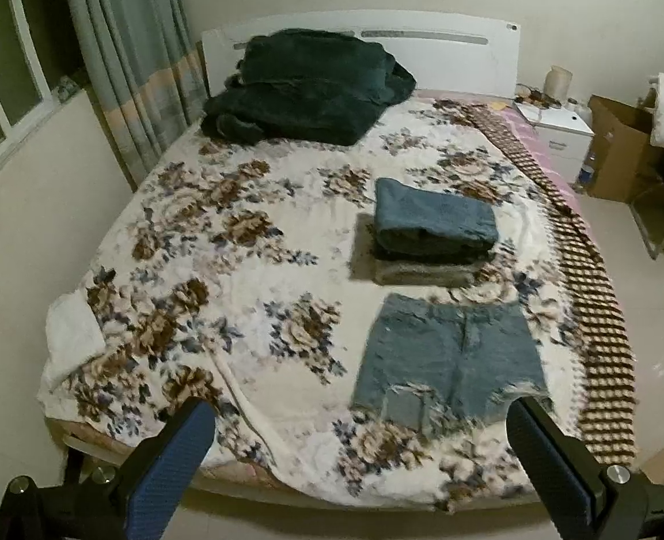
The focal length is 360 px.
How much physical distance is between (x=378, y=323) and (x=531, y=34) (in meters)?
2.041

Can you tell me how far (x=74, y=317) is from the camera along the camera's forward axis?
0.926 meters

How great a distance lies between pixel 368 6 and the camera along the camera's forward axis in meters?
1.648

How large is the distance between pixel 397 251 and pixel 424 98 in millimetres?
1359

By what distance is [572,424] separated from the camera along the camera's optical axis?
2.164ft

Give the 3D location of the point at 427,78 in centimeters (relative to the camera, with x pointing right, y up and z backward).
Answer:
(55.1, 117.6, -187.2)

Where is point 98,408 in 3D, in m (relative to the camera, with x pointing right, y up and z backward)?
(-0.682, -0.377, -0.793)

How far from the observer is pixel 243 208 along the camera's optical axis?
48.76 inches

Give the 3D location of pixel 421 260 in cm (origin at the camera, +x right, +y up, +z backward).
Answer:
(24.1, 2.6, -92.9)

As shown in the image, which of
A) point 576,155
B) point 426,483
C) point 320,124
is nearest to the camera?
point 426,483

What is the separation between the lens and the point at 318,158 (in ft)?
4.611

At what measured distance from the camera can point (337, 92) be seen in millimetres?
1518

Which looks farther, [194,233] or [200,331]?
[194,233]

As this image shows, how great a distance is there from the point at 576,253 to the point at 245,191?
120.4 centimetres

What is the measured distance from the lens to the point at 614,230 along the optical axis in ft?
5.654

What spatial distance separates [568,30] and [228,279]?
2358 mm

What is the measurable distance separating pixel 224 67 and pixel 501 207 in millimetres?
1914

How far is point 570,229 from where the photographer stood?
3.386ft

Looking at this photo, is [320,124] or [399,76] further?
[399,76]

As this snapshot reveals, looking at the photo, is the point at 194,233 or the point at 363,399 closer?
the point at 363,399

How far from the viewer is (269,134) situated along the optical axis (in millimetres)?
1528

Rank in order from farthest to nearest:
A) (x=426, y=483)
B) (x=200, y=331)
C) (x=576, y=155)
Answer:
1. (x=576, y=155)
2. (x=200, y=331)
3. (x=426, y=483)

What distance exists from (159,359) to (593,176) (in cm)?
257.8
